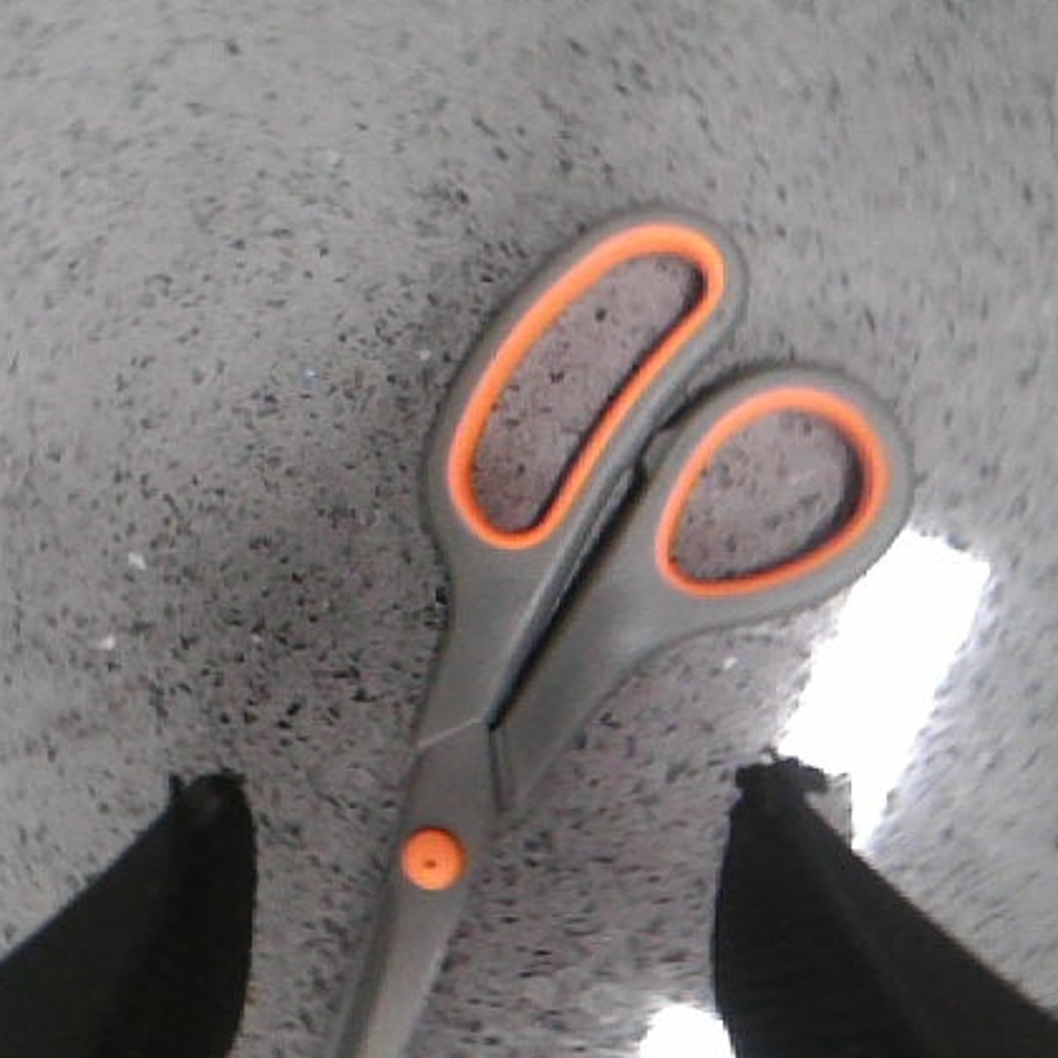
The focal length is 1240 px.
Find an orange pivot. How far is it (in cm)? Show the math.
Position in the image: (432, 855)
Endpoints: (401, 860), (464, 860)
Size in pixels = 464 - 401 = 63 px
True size ~ 1.1 cm
Distance from the camera = focal length * true size / size in pixels = 1240 * 1.1 / 63 = 21.7 cm
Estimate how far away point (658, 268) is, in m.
0.230
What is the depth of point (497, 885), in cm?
22.2
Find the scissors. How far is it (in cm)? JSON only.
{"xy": [568, 598], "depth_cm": 21.9}
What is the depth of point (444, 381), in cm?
23.2
